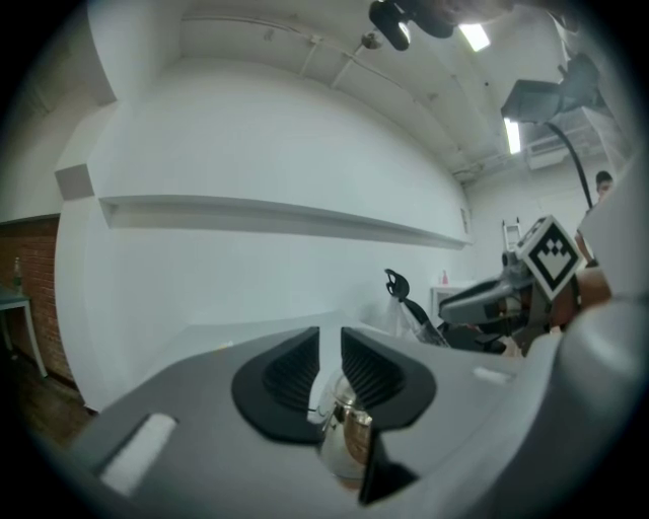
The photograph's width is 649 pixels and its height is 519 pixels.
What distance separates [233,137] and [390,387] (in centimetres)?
119.3

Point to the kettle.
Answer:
(347, 438)

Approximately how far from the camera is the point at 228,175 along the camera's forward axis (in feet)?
2.301

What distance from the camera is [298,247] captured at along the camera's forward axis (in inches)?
40.24

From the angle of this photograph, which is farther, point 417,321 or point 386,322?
point 386,322

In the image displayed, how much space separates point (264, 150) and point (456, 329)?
2.041 metres

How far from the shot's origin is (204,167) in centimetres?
63.8

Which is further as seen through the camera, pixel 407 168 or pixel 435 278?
pixel 435 278

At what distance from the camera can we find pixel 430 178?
6.167 feet

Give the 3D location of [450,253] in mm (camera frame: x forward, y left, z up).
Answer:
(2230, -2153, 43)

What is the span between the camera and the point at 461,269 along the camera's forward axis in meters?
2.514

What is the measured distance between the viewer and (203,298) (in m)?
0.731

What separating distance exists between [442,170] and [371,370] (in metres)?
3.527

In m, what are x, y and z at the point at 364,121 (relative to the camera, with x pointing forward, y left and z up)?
(1.319, -0.417, 1.469)

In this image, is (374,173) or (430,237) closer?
(374,173)

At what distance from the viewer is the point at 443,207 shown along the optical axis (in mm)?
1980

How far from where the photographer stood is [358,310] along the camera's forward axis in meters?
1.223

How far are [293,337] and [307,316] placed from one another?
0.980 meters
